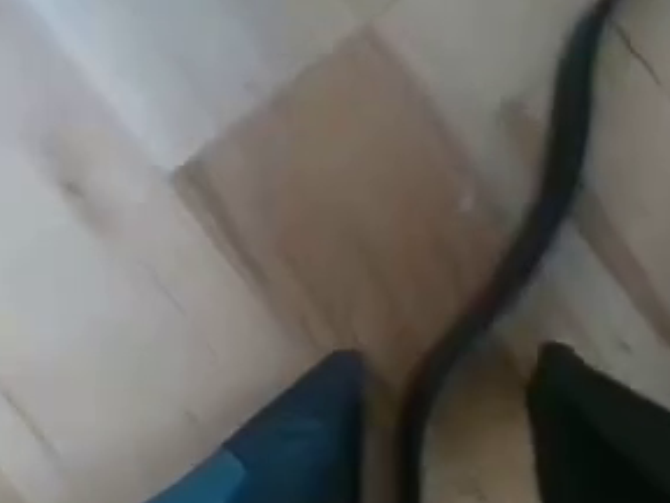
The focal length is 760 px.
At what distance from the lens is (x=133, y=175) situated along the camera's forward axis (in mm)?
110

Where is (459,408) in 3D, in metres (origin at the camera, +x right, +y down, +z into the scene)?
(0.018, 0.023, 0.110)

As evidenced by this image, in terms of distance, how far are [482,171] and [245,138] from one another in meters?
0.035

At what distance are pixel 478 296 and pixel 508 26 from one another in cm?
4.1

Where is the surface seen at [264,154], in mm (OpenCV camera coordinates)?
(-10, -14, 111)

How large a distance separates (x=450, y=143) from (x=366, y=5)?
0.024 meters

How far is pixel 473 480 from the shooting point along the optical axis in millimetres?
110

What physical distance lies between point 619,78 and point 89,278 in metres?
0.084

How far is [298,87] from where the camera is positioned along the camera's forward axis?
111 millimetres

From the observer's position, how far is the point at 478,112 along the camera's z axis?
0.111m

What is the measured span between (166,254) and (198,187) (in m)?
0.011

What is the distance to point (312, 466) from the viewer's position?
0.069 meters

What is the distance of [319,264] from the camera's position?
0.363ft

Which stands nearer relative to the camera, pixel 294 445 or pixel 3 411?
pixel 294 445

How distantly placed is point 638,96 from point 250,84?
0.191ft

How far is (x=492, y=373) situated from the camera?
0.111 meters

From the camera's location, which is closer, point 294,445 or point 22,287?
point 294,445

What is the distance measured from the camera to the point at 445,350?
0.363ft

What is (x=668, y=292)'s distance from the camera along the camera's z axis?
0.365 feet

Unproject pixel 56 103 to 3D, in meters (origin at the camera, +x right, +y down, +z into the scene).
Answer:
(-0.040, -0.021, 0.110)
